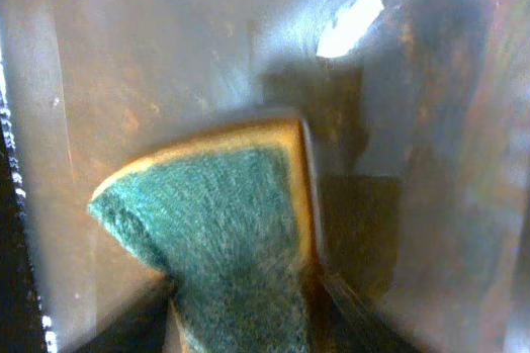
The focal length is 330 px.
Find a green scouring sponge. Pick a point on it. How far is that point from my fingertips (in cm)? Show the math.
Where the fingertips would meet: at (247, 290), depth: about 9.5 cm
Green scouring sponge: at (202, 207), depth: about 8.3 cm
Ahead = object depth - fingertip depth = 8.3 - 9.5 = -1.2 cm
Right of the fingertips: about -1.1 cm
Down from the fingertips: about -2.5 cm
Total distance = sqrt(ahead^2 + right^2 + down^2) = sqrt((-1.2)^2 + (-1.1)^2 + (-2.5)^2) = 3.0 cm
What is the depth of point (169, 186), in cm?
8.4
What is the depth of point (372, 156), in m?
0.091
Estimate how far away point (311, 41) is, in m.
0.087
